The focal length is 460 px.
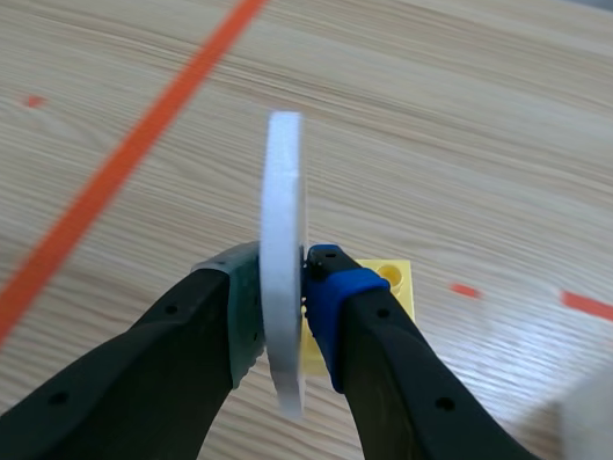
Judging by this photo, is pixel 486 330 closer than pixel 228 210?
Yes

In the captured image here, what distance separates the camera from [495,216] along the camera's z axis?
10.88 inches

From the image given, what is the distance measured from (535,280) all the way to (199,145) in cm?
22.3

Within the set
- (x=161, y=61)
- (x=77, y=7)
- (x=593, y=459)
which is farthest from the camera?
(x=77, y=7)

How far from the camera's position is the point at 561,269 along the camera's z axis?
257 mm

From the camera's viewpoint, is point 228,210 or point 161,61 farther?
point 161,61

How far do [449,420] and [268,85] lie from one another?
1.010ft

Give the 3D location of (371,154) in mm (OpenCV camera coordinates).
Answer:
(43, -50, 301)

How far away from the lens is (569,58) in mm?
365

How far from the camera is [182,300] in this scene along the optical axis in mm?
89

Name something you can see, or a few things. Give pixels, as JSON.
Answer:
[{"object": "small yellow block", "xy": [401, 275]}]

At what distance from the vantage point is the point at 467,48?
36.7cm

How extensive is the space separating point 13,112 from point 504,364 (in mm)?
340

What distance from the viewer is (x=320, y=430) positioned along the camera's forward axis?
0.207 meters

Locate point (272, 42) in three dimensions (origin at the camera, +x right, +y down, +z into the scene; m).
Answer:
(-0.026, -0.147, 0.361)

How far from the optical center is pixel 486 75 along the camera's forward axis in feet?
1.146

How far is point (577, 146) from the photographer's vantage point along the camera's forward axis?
12.27 inches

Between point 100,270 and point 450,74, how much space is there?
28.1 centimetres
